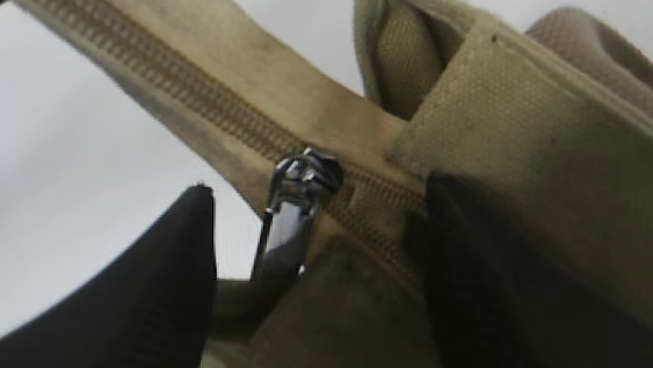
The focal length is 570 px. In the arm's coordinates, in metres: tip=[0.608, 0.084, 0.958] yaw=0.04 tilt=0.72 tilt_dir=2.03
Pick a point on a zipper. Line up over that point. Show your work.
Zipper: at (125, 45)
Going straight down, the gripper lands at: (320, 230)
Offset right in the picture ≈ -0.024 m
Offset up in the picture ≈ 0.031 m
Picture right, in the arm's axes = (cos(yaw), sin(yaw)) = (cos(0.04), sin(0.04)) = (0.999, 0.040)
Picture up, in the arm's axes = (-sin(yaw), cos(yaw)) = (-0.040, 0.999)
Move = offset right × picture right + offset up × picture up = -0.024 × (0.999, 0.040) + 0.031 × (-0.040, 0.999) = (-0.025, 0.030) m
Target = tip + move = (0.608, 0.084) + (-0.025, 0.030) = (0.583, 0.114) m
Distance to move = √((-0.025)² + 0.030²) = 0.039 m
Already lined up (within 0.02 m)? 0.039 ≥ 0.02, so no
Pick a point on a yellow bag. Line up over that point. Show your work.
Yellow bag: at (556, 167)
Going straight down, the gripper lands at: (320, 230)
Offset right in the picture ≈ 0.047 m
Offset up in the picture ≈ 0.011 m
Picture right, in the arm's axes = (cos(yaw), sin(yaw)) = (cos(0.04), sin(0.04)) = (0.999, 0.040)
Picture up, in the arm's axes = (-sin(yaw), cos(yaw)) = (-0.040, 0.999)
Move = offset right × picture right + offset up × picture up = 0.047 × (0.999, 0.040) + 0.011 × (-0.040, 0.999) = (0.047, 0.013) m
Target = tip + move = (0.608, 0.084) + (0.047, 0.013) = (0.655, 0.097) m
Distance to move = √(0.047² + 0.013²) = 0.049 m
Already lined up (within 0.02 m)? 0.049 ≥ 0.02, so no
